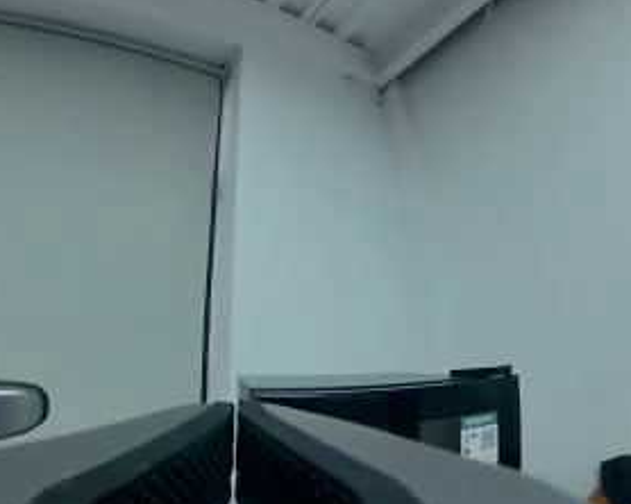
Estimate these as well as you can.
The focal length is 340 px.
In the comparison between pixel (x=409, y=309) and pixel (x=386, y=96), the closer to the camera is pixel (x=409, y=309).
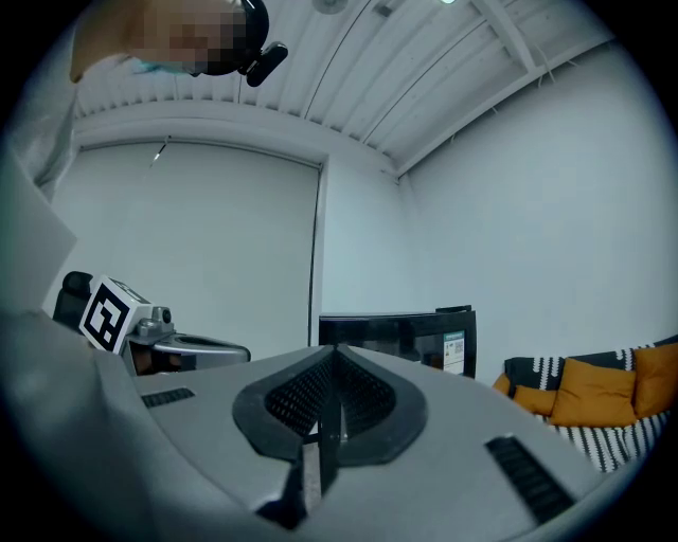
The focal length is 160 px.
In the comparison between pixel (x=368, y=147) and pixel (x=283, y=347), the closer to the camera is pixel (x=283, y=347).
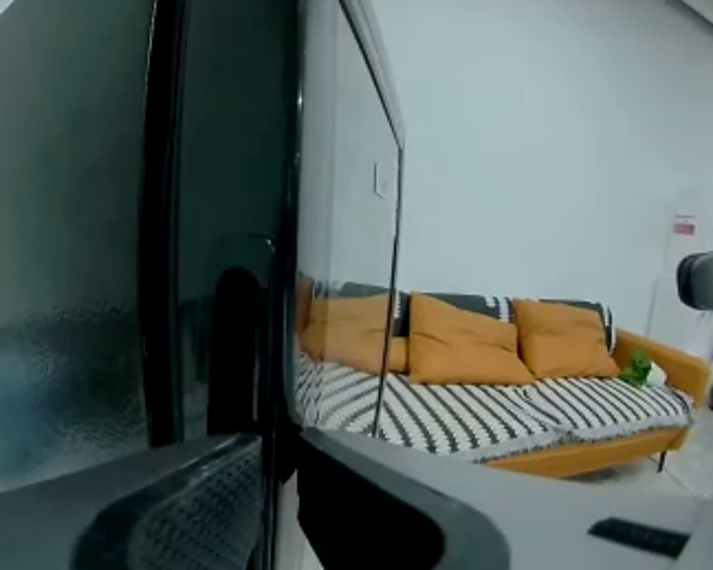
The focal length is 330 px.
In the comparison between pixel (x=445, y=276) and pixel (x=498, y=423), the closer to the camera is pixel (x=498, y=423).
